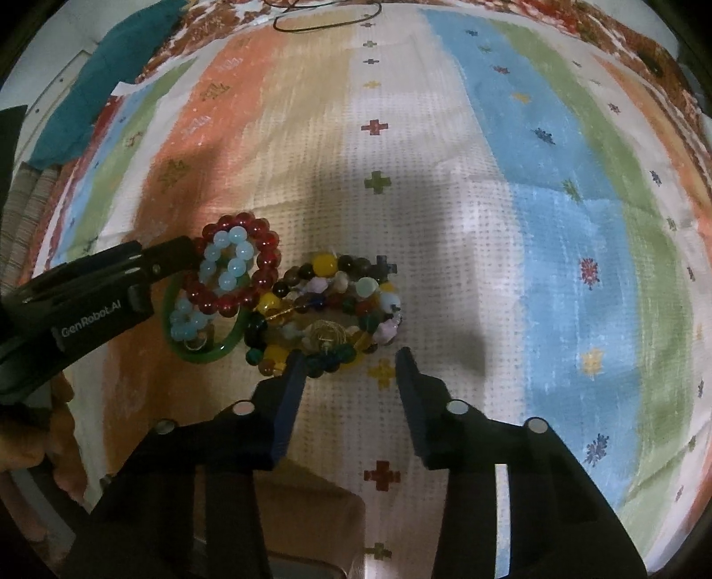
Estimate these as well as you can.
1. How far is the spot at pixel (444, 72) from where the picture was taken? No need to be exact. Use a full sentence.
The spot at pixel (444, 72) has a depth from the camera of 190 millimetres.
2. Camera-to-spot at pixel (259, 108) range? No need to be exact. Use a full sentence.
In camera coordinates, the spot at pixel (259, 108) has a depth of 207 millimetres.
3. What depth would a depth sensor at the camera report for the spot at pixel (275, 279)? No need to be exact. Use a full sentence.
The spot at pixel (275, 279) is at a depth of 158 millimetres.
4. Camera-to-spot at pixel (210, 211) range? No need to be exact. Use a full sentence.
The range from the camera to the spot at pixel (210, 211) is 181 millimetres.
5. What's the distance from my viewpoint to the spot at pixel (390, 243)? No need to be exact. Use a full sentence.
Along the camera's viewing axis, the spot at pixel (390, 243) is 154 millimetres out.
